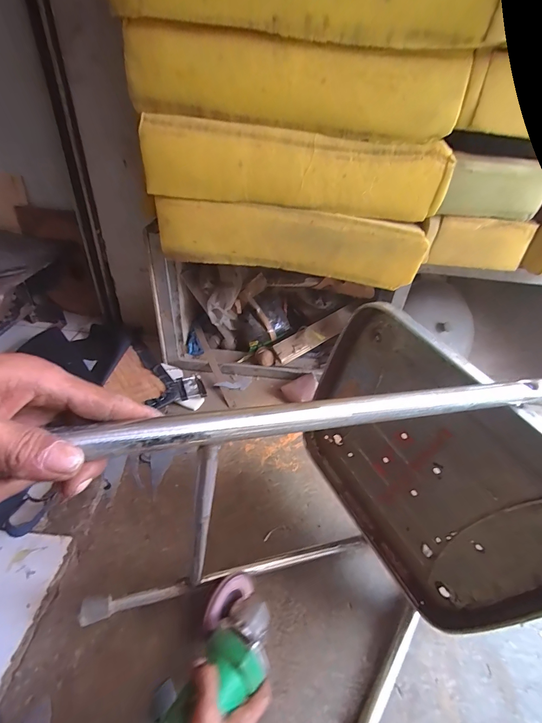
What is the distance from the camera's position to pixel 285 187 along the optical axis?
2.027ft

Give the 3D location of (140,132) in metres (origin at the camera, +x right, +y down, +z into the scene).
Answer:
(-0.235, -0.411, 0.589)

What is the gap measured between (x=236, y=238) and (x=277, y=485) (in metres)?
0.520

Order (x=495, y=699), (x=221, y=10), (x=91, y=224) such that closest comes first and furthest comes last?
(x=495, y=699), (x=221, y=10), (x=91, y=224)

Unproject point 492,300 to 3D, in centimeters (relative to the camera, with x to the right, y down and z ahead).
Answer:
(64.5, -17.8, 95.9)

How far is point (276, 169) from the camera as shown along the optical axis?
0.601 m

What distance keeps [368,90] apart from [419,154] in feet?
0.438

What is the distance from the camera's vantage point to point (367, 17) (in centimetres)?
47.9

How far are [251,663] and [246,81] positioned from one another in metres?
0.864

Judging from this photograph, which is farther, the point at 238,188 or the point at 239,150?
the point at 238,188

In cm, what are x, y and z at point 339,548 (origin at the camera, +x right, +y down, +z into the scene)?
(11.7, 32.1, 56.3)

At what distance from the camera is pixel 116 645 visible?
0.474 meters

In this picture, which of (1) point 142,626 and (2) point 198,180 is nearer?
(1) point 142,626

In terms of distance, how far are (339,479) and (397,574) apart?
0.566 ft

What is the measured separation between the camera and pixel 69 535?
56.9 cm

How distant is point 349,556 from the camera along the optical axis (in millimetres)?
595

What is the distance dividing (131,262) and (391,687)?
1022mm

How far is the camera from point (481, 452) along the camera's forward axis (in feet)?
1.291

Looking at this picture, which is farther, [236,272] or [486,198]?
[236,272]

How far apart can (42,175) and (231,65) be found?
3.064 feet

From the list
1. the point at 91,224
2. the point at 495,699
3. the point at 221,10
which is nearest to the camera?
the point at 495,699

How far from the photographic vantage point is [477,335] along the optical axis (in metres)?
1.011

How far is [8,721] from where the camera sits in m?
0.411
